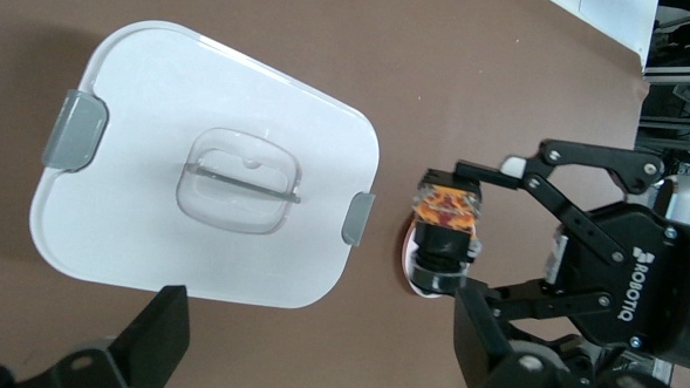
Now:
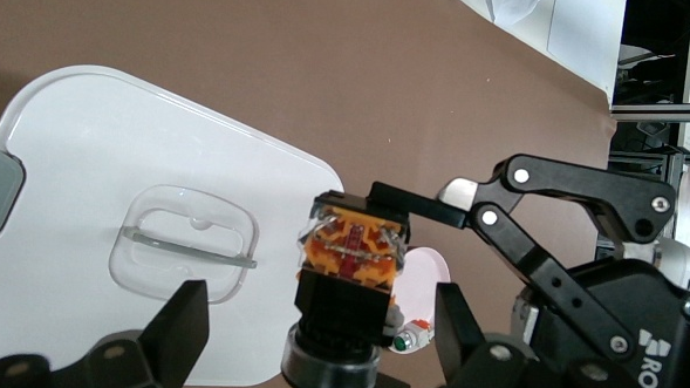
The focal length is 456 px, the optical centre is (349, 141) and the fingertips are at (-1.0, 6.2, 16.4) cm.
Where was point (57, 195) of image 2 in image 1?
[134, 133]
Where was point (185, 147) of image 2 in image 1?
[238, 95]
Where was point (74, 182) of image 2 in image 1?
[147, 122]
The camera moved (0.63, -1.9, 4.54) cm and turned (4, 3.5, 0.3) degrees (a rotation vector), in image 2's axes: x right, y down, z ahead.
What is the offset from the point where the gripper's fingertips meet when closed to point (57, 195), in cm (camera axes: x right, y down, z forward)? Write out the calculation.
Match in image 1: (134, 133)
Lens distortion: small
Corrected for the turn = (134, 133) rotated by (-4, -3.5, -0.3) degrees = (99, 166)
Shift in x = 99 - 57 = 42 px
Pixels from centre = 99 - 349 = -250 px
Depth = (focal length * move right - pixels from centre * move ahead) / shift = (456 * 0.63 - (-250) * 4.54) / 42 = (287.28 - (-1135)) / 42 = 1422.28 / 42 = 33.9 cm
Right of the camera ≈ -21.9 cm
Down from the camera ≈ 4.1 cm
Offset = (right, down, depth) - fingertips = (-21.9, 4.1, 33.9) - (-1.0, 6.2, 16.4) = (-20.9, -2.1, 17.5) cm
Would closing now pinch that exact spot? no
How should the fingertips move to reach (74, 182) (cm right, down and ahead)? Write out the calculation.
Match in image 1: (147, 122)
Lens distortion: small
Corrected for the turn = (147, 122) rotated by (-4, -3.5, -0.3) degrees = (113, 155)
Shift in x = 113 - 74 = 39 px
Pixels from centre = 113 - 349 = -236 px
Depth = (focal length * move right - pixels from centre * move ahead) / shift = (456 * 0.63 - (-236) * 4.54) / 39 = (287.28 - (-1071.44)) / 39 = 1358.72 / 39 = 34.8 cm
Right of the camera ≈ -21.2 cm
Down from the camera ≈ 3.2 cm
Offset = (right, down, depth) - fingertips = (-21.2, 3.2, 34.8) - (-1.0, 6.2, 16.4) = (-20.2, -3.0, 18.4) cm
Would closing now pinch that exact spot? no
